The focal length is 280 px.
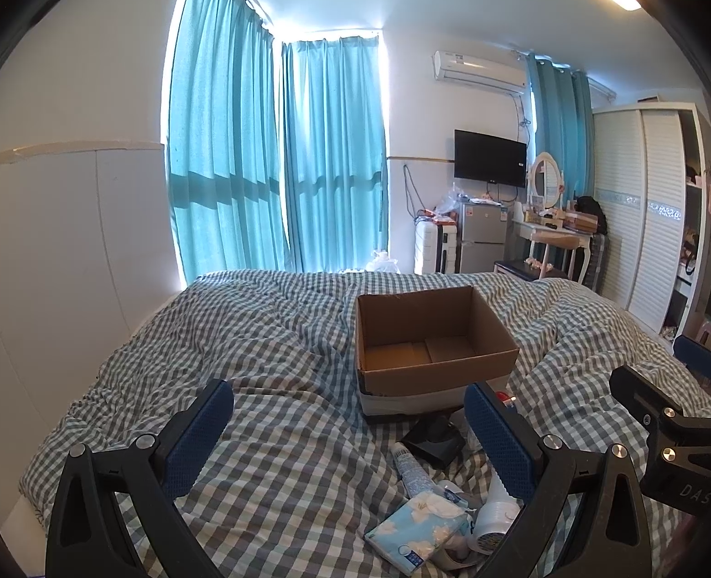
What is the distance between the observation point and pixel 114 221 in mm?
552

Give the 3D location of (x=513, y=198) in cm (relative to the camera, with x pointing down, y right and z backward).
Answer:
(-86.1, 147.3, -222.9)

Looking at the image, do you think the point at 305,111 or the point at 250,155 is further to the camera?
the point at 305,111

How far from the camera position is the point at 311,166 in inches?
91.90

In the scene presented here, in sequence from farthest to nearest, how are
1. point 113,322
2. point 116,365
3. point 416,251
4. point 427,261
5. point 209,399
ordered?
point 416,251 → point 427,261 → point 113,322 → point 116,365 → point 209,399

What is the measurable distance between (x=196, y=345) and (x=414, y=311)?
1.393 ft

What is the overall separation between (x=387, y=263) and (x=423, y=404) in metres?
1.665

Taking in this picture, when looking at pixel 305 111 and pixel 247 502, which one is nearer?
pixel 247 502

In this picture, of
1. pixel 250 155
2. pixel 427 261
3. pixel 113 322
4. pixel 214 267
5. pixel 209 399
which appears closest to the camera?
pixel 209 399

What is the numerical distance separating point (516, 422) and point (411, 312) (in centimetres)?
43.0

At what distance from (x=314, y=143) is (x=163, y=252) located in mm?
1901

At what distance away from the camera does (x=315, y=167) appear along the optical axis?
2.339m

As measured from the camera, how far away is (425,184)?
2274 millimetres

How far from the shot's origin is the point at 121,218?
580mm

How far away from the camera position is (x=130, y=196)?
0.607 metres

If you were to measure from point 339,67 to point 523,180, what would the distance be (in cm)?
198.0

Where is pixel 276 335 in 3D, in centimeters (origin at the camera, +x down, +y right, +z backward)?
(8.2, -14.0, -48.1)

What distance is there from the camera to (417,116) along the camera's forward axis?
6.767 feet

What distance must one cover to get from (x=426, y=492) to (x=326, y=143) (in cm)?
255.4

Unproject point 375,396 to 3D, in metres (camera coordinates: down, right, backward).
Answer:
(0.136, 0.026, -0.337)

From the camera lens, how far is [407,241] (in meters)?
2.475

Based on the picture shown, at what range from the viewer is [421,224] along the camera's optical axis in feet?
6.969

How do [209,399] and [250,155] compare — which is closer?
[209,399]
